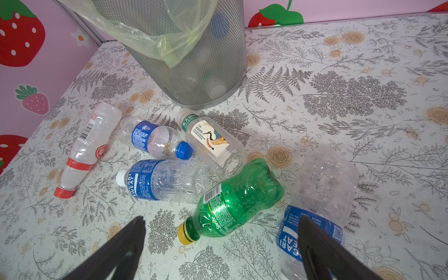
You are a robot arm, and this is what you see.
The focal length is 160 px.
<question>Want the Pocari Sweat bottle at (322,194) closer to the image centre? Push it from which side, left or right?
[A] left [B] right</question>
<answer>B</answer>
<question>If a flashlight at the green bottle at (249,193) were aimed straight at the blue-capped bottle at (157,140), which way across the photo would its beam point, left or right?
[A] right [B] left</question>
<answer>B</answer>
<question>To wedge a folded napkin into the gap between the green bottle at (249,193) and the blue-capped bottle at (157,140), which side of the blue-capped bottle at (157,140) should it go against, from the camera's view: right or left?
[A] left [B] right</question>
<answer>B</answer>
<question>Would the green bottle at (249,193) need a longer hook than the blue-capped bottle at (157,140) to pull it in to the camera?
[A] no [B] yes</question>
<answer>A</answer>
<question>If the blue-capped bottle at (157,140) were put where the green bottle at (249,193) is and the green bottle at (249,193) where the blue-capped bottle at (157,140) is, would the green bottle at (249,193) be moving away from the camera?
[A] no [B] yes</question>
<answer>B</answer>
